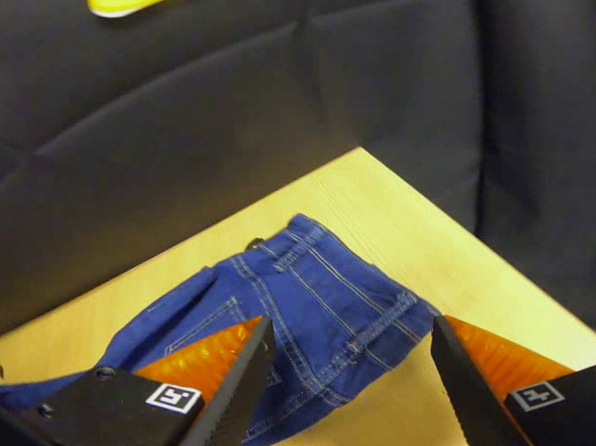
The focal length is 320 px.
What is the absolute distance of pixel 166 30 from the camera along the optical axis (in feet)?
0.628

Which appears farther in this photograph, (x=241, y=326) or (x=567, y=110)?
(x=567, y=110)

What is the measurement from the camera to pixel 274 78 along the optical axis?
26.6cm

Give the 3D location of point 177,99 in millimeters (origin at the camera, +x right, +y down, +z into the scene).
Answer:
(-109, -117, 241)

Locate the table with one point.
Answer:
(402, 218)

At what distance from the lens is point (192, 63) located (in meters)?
0.223

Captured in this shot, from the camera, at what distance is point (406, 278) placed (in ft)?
0.699

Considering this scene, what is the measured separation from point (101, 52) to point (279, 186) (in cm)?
24.4

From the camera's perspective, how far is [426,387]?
0.497 feet

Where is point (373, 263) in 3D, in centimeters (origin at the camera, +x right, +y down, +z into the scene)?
(5.6, 3.5, 23.2)

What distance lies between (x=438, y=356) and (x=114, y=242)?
32.5 centimetres

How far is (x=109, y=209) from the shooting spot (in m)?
0.280

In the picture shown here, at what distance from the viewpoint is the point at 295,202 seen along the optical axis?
1.049 feet

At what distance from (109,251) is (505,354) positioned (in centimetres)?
36.3

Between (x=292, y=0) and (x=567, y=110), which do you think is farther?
(x=567, y=110)

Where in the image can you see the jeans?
[315, 306]

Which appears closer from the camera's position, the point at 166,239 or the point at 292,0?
the point at 292,0

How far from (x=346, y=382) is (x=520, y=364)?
4.47 inches

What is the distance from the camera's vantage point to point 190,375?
0.095m
